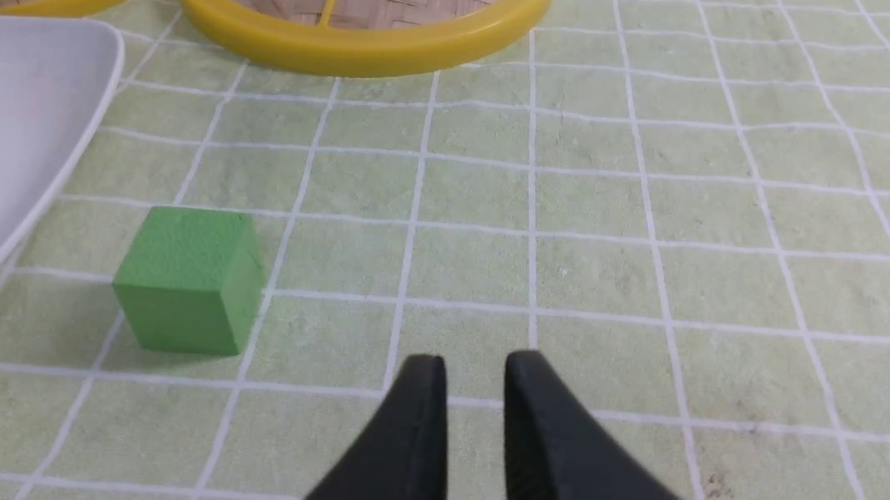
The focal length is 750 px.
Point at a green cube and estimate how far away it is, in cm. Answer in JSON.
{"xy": [188, 282], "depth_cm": 23.2}
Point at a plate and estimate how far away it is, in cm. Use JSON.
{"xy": [7, 81], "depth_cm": 35.3}
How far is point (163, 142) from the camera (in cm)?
33.3
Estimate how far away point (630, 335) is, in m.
0.26
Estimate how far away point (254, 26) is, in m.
0.38
